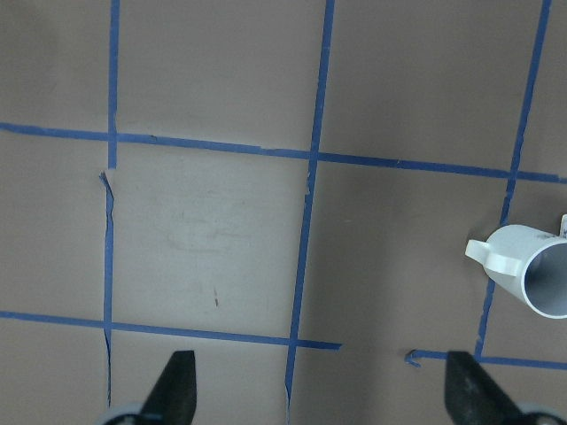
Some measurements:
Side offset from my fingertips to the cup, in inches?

That's 9.3 inches to the right.

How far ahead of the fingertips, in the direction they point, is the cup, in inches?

10.5 inches ahead.

